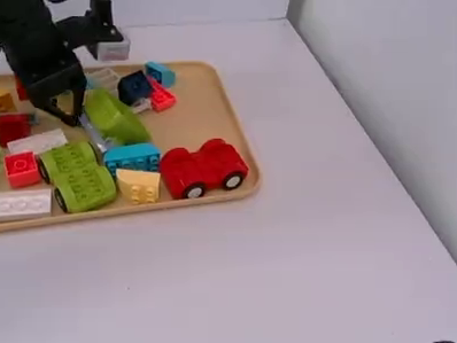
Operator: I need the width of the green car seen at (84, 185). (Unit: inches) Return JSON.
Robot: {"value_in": 2.1}
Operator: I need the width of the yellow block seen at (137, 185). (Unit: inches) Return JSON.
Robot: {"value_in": 1.7}
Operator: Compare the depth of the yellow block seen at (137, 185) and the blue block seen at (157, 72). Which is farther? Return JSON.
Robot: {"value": "blue block"}
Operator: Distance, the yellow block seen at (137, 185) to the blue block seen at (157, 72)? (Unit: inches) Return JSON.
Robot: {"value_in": 8.4}
